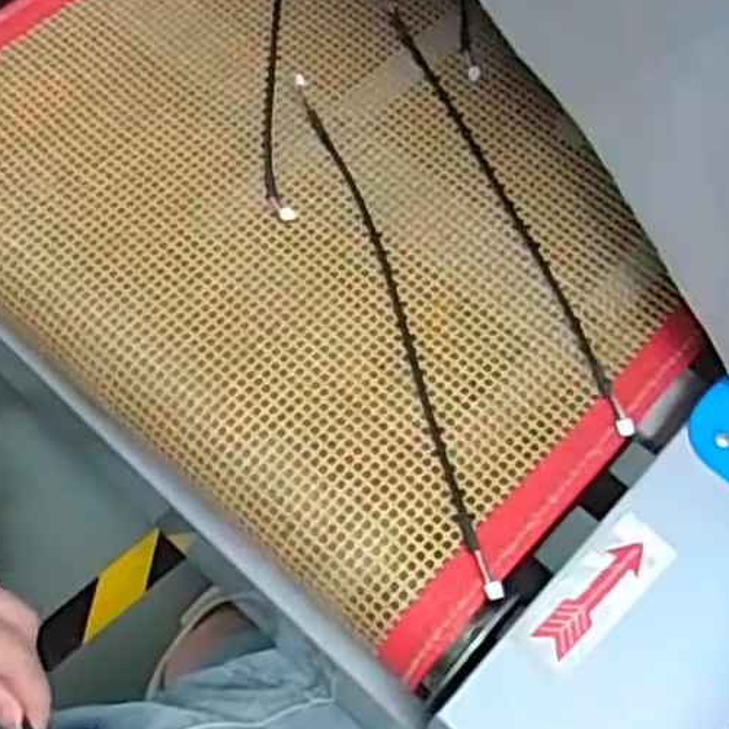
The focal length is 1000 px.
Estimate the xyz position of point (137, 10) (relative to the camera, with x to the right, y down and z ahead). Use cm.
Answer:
(-12.2, -19.1, 54.4)

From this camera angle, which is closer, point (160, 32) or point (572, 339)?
point (572, 339)

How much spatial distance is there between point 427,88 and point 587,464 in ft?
0.72

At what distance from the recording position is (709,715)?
37.2 cm

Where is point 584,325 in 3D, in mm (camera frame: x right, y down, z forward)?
(102, -18, 463)

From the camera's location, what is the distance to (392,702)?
44.3 centimetres

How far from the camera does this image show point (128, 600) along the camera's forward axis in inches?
38.65

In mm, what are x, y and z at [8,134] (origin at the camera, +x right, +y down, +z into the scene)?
(-178, -115, 504)

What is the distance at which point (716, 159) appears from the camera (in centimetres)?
40.1

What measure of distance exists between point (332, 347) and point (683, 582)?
17.9 cm

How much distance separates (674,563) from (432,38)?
0.997ft

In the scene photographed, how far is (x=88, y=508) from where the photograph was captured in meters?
1.01

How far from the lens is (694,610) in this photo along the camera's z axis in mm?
390

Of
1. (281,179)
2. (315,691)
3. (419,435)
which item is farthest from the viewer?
(315,691)

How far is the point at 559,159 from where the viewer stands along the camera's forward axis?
512 mm

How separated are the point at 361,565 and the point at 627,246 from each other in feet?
0.68

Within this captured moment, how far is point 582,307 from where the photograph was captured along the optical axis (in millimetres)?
468

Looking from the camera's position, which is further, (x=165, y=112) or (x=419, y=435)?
(x=165, y=112)

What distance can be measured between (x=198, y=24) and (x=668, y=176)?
0.26 m

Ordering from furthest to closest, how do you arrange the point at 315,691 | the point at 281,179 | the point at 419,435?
the point at 315,691
the point at 281,179
the point at 419,435

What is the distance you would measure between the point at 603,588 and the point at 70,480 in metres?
0.74

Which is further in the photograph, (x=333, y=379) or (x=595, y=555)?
(x=333, y=379)

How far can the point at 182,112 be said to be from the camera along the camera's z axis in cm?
51.8
